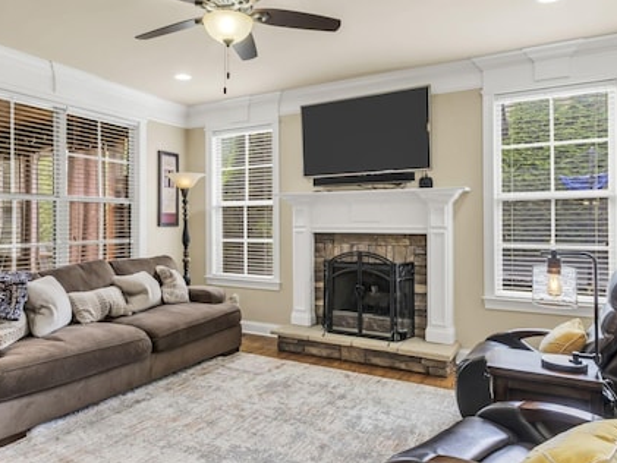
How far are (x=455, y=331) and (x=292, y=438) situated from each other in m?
2.16

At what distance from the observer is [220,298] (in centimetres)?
485

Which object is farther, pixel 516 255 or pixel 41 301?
pixel 516 255

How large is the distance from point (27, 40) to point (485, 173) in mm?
3962

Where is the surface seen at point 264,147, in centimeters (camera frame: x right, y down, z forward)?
(-52, -97, 558)

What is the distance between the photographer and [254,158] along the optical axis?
565cm

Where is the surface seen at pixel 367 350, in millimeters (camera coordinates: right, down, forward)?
(521, 1084, 4529)

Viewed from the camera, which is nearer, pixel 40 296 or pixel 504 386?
pixel 504 386

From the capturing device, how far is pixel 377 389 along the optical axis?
385 cm

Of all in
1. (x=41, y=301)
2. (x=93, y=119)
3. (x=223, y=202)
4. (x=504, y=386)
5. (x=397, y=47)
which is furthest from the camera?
(x=223, y=202)

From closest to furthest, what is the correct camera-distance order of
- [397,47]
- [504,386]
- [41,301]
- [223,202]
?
1. [504,386]
2. [41,301]
3. [397,47]
4. [223,202]

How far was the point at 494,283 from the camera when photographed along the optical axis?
444cm

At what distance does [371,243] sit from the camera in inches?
193

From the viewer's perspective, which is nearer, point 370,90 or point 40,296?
point 40,296

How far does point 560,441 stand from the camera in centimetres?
160

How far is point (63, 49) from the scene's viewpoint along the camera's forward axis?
3.86 m

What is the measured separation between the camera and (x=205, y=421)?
125 inches

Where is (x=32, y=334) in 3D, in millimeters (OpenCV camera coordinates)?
(-1939, 725, 3320)

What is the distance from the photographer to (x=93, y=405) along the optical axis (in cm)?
335

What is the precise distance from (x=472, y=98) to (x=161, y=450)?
3.76 m

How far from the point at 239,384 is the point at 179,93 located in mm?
3209

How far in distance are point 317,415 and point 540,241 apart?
95.7 inches

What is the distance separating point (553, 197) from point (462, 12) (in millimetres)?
1764
